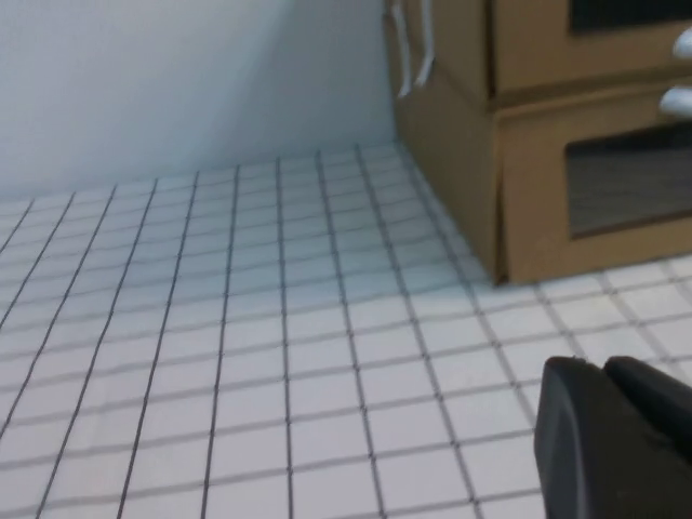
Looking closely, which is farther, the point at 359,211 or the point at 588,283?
the point at 359,211

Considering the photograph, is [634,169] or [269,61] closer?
[634,169]

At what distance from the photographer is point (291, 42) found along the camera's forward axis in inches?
25.57

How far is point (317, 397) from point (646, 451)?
31.9 cm

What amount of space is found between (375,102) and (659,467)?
63.8 cm

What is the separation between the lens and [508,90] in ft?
1.290

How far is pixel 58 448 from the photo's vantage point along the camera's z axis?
38.6cm

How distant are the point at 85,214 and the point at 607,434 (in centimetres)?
63.5

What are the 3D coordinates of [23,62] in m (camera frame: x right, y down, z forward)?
(-0.308, -0.194, 0.629)

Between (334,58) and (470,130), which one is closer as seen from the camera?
(470,130)

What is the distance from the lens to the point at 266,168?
692mm

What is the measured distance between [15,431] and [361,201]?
0.333m

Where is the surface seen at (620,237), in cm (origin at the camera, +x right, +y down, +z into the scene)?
(18.6, -2.0, 45.3)

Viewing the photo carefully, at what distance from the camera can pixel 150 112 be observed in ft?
2.191

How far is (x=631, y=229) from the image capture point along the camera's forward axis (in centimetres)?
45.2

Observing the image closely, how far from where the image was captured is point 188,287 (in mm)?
516

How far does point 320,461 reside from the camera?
0.354 meters

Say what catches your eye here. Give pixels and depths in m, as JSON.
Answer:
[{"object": "pale wall", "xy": [162, 76], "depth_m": 0.651}]
